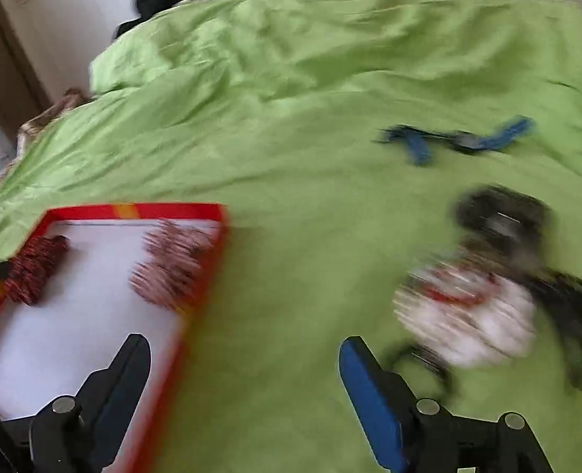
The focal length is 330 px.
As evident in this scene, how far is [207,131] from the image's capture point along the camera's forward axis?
1.515 ft

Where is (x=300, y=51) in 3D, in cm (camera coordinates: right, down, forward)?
(2.3, -28.6, 44.7)

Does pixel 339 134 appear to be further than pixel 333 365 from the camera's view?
Yes

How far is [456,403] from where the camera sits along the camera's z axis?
7.10 inches

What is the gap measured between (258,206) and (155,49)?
440mm

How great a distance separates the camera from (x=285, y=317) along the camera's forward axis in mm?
245

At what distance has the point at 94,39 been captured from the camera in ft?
2.61

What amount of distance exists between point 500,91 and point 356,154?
272mm

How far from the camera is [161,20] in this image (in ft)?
1.65

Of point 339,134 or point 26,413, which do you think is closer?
point 26,413

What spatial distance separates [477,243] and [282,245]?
177 mm

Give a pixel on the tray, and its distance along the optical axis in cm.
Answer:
(215, 246), 28.1 cm

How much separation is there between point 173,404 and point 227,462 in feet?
0.20

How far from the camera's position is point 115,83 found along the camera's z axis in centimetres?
58.1

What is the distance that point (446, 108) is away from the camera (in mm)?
399

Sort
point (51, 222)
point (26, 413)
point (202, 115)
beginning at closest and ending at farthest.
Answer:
point (26, 413), point (51, 222), point (202, 115)

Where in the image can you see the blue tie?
(455, 139)

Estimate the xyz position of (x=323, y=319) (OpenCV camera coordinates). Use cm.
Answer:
(2.5, 6.2, 23.9)

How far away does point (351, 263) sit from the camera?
269mm
